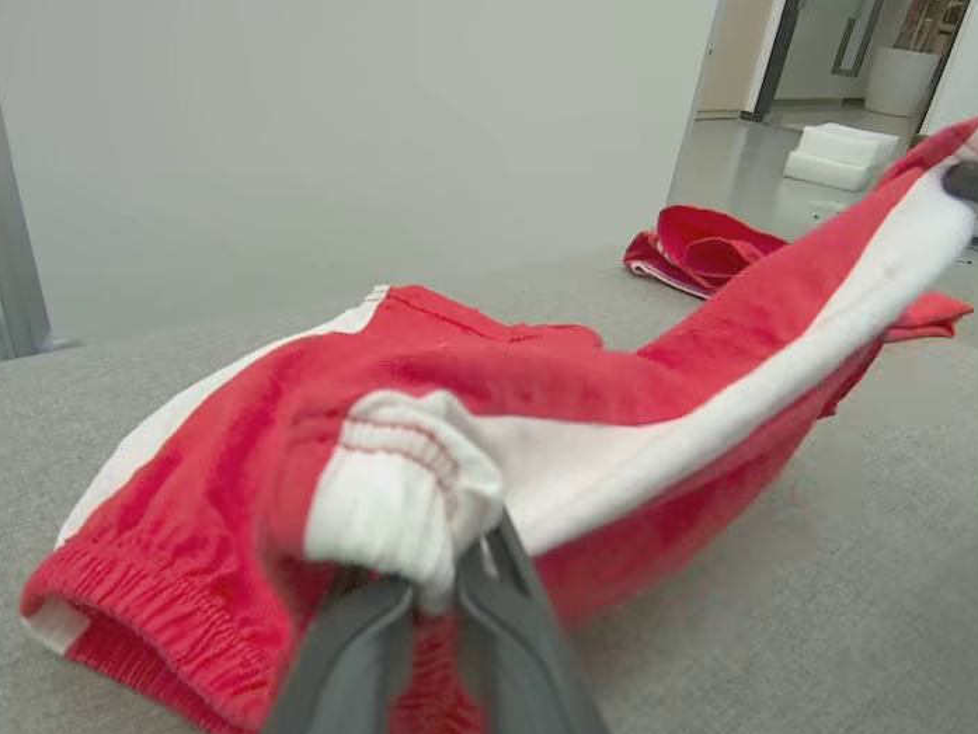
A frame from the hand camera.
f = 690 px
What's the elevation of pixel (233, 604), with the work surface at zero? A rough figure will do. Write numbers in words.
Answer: Thirty-eight millimetres
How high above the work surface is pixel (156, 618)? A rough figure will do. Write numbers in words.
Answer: Thirty-seven millimetres
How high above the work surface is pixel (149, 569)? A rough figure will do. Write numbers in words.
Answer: Forty millimetres
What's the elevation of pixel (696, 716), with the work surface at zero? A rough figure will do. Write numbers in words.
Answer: Zero millimetres
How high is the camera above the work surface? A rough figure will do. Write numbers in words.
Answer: One hundred seventy-five millimetres
